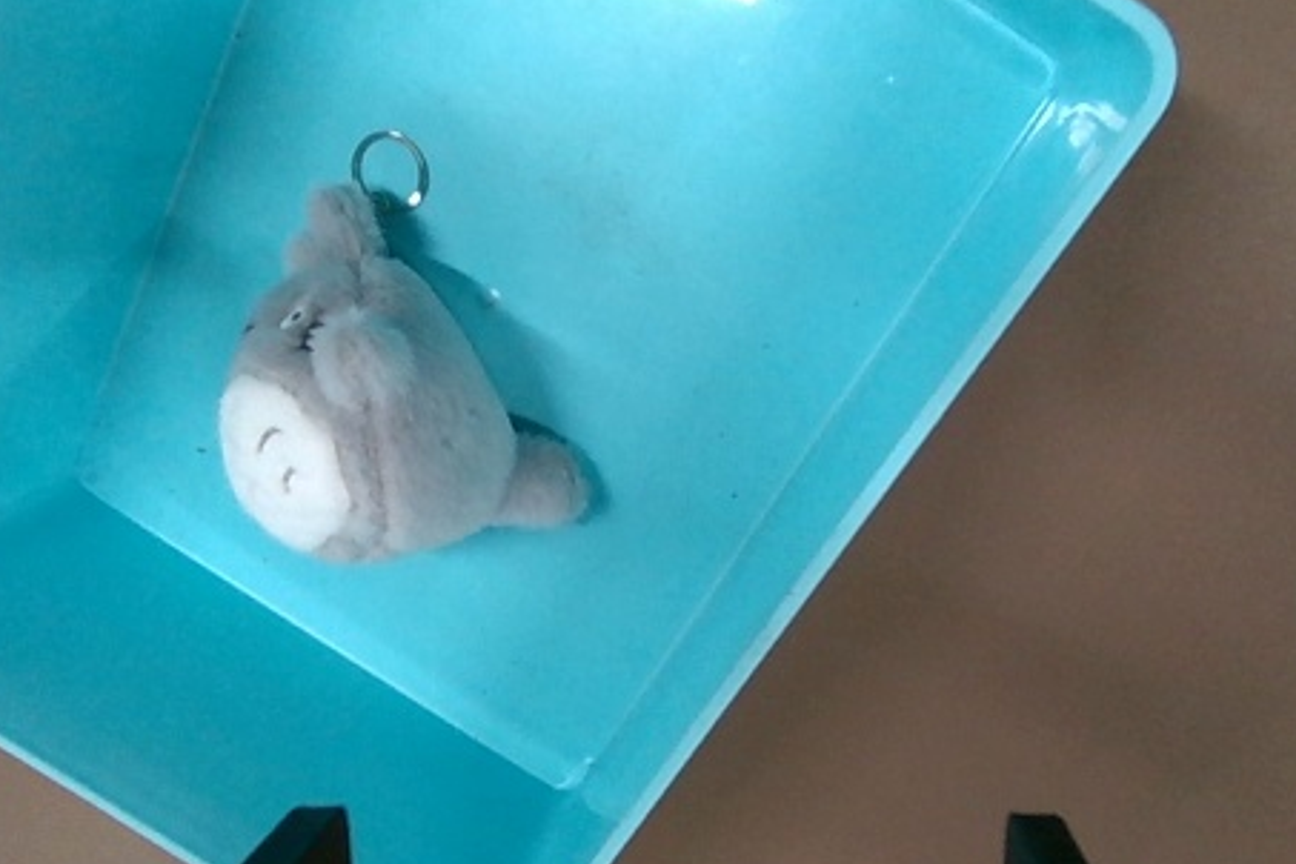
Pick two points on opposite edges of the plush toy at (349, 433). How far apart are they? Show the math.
Real span ≈ 8.0 cm
Edge pixels: (249, 514), (465, 340)
Apparent span = √((465 − 249)² + (514 − 340)²) = 277 px
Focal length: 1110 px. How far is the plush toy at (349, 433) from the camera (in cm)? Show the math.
Depth = focal length × real span / apparent span = 1110 × 8.0 / 277 = 32.1 cm
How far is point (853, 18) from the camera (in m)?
0.309
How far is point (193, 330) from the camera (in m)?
0.376
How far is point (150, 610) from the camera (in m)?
0.380
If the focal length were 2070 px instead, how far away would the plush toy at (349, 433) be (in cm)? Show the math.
Depth = focal length × real span / apparent span = 2070 × 8.0 / 277 = 59.8 cm
